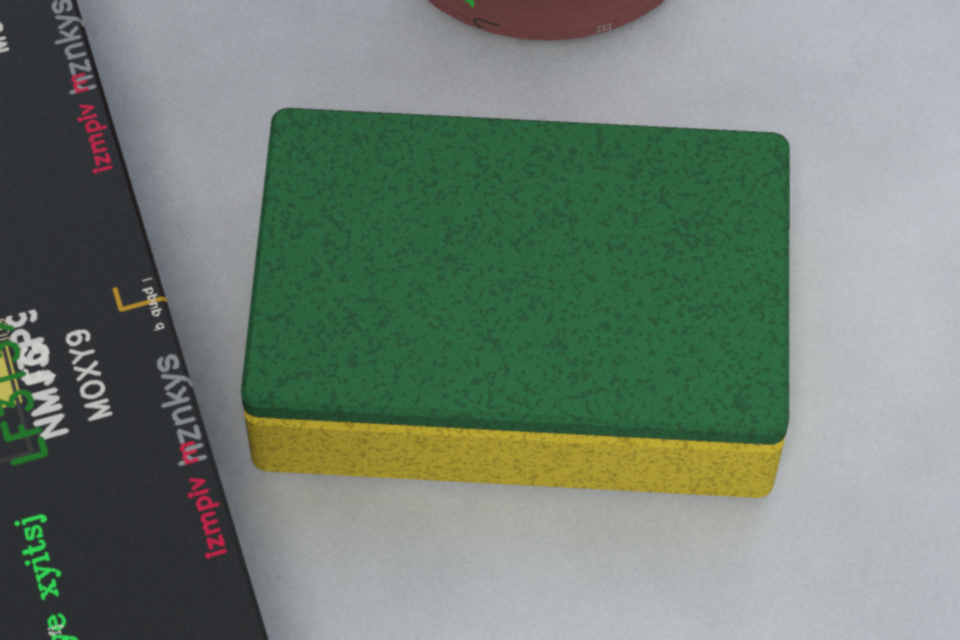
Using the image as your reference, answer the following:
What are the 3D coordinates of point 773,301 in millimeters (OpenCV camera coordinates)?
(51, -3, 465)

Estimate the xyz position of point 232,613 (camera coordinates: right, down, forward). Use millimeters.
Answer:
(-38, 45, 404)

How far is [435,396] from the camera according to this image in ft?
1.496

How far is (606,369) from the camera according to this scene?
1.504 feet

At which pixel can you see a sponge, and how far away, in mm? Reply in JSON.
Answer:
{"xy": [521, 303], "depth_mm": 465}

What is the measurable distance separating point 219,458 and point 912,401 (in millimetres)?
127

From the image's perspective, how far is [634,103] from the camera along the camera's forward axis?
1.703 feet

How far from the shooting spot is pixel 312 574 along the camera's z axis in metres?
0.471

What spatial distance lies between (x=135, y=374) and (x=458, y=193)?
7.9cm

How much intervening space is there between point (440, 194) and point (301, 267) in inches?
1.13

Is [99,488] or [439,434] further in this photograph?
[439,434]

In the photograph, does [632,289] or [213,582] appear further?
[632,289]

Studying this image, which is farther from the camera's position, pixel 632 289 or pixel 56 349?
pixel 632 289

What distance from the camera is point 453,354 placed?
1.509 ft

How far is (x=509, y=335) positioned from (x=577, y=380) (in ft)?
0.048

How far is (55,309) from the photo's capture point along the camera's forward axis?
0.429 meters

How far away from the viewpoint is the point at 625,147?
0.480 metres

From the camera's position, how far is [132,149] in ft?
1.685
